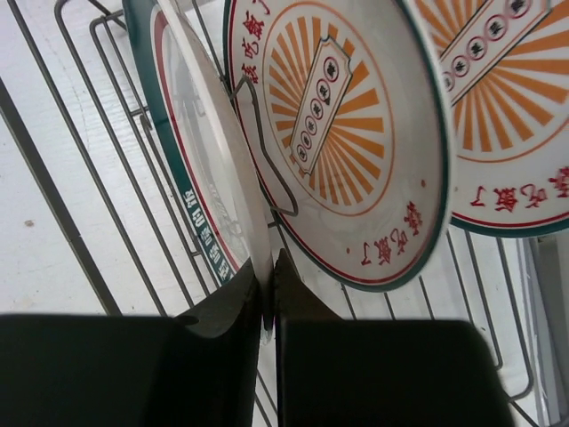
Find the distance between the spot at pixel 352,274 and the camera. 0.200m.
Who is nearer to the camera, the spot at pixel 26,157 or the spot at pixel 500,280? The spot at pixel 26,157.
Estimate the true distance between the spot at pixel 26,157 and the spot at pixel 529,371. 0.479m.
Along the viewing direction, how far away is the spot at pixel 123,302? 0.296m.
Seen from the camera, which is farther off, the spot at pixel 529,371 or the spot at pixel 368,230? The spot at pixel 529,371.
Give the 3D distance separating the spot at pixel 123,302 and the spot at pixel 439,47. 0.298m.
